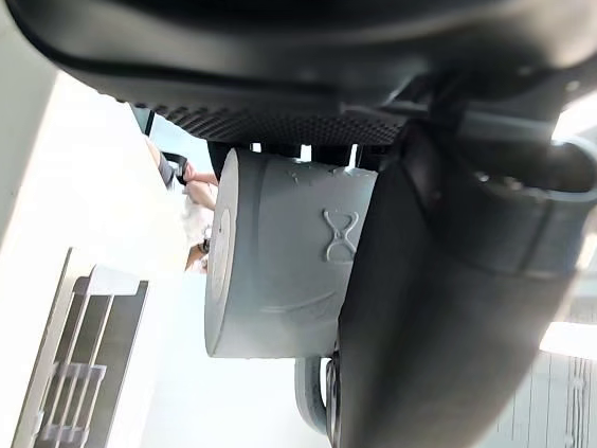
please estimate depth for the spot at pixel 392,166 5.5 centimeters
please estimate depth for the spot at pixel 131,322 56.8 centimeters
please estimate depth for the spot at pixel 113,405 54.6 centimeters
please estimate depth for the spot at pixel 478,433 6.2 centimeters
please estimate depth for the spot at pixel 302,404 9.4 centimeters
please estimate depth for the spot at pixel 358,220 9.0 centimeters
